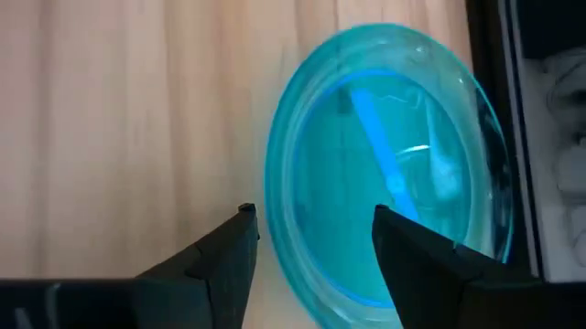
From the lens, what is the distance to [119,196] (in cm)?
10.0

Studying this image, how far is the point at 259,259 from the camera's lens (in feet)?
0.394

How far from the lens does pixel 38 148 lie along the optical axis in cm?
9.2

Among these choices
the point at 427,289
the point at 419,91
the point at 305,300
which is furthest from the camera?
the point at 419,91

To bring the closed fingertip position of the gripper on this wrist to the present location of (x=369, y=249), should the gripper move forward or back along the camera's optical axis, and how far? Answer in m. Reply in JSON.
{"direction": "forward", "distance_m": 0.034}

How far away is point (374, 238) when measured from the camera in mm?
105

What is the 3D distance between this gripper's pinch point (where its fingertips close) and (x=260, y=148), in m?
0.039

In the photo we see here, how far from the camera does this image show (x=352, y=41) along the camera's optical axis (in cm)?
14.7

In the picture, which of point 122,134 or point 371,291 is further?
point 371,291

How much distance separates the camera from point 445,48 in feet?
0.565

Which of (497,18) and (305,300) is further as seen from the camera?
(497,18)

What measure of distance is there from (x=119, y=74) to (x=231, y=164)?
51 mm

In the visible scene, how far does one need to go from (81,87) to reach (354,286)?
135 millimetres

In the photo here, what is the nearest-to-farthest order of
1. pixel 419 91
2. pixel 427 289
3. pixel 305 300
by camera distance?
pixel 427 289 < pixel 305 300 < pixel 419 91

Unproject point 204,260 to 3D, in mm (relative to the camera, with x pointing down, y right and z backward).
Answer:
(21, -19, -65)

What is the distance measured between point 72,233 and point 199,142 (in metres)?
0.050

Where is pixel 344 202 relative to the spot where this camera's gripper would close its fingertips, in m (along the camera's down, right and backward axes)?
(-0.002, 0.014, -0.031)

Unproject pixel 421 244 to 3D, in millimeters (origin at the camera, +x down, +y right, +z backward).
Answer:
(20, 33, -76)

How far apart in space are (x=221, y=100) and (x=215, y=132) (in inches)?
0.51

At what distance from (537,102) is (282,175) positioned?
203mm

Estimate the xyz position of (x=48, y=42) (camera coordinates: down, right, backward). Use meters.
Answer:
(-0.041, -0.079, -0.096)

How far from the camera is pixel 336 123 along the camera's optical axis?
14.1 cm

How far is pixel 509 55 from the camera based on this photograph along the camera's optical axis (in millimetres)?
190

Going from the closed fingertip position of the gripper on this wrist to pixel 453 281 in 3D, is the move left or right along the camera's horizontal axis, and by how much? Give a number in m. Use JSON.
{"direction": "right", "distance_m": 0.024}

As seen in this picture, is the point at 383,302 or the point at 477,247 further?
the point at 477,247

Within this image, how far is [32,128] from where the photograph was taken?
3.60 inches

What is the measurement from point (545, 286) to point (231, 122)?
105mm
